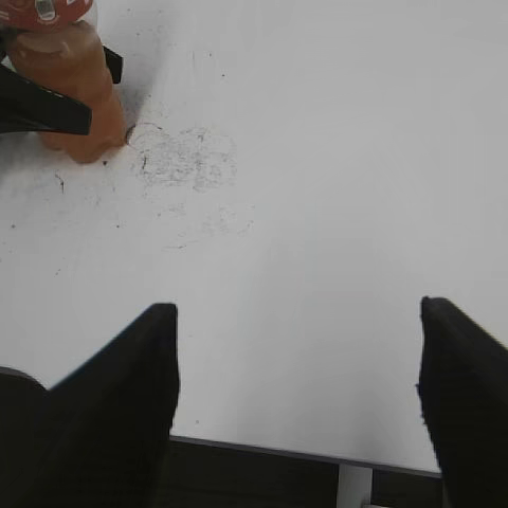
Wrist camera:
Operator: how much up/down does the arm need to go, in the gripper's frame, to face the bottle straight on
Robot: Up: 4.7 cm
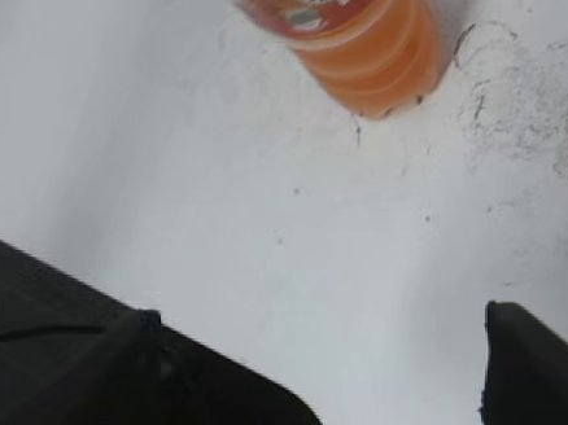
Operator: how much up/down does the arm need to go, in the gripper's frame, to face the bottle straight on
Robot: Up: 5.6 cm
